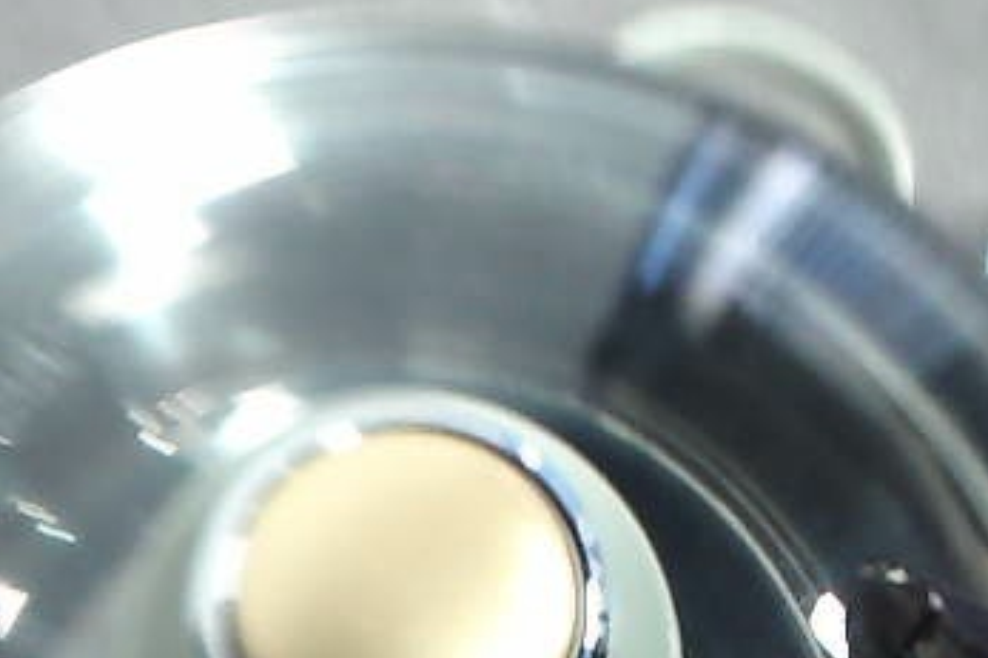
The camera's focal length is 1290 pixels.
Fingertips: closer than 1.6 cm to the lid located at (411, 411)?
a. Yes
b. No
b

